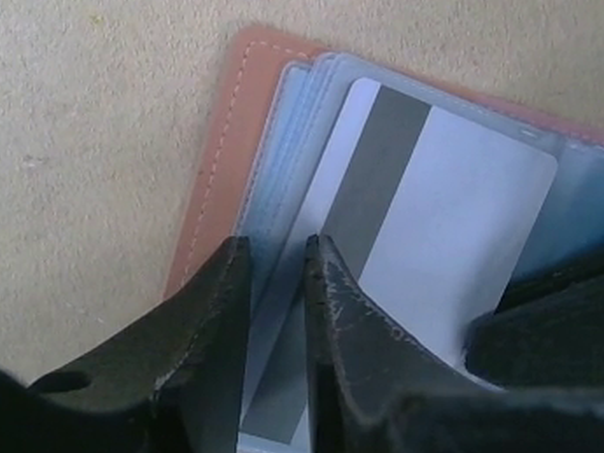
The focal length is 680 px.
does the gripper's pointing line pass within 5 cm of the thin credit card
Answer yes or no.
yes
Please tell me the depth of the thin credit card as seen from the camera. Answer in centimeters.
approx. 15.6 cm
